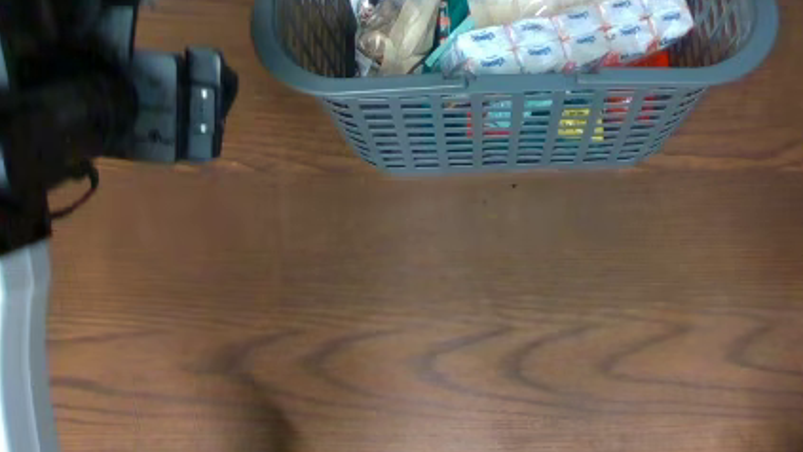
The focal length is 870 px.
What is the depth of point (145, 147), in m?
0.50
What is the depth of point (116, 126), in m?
0.47
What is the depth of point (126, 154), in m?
0.51
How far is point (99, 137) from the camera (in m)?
0.45
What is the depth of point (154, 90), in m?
0.49
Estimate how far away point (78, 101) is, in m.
0.43
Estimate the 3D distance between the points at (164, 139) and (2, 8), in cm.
13.4
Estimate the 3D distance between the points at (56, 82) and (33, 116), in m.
0.07
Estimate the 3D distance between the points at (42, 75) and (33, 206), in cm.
8.3
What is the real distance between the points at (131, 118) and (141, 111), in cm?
1.2
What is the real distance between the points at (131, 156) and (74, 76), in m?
0.08
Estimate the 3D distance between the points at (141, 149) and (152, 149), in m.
0.007
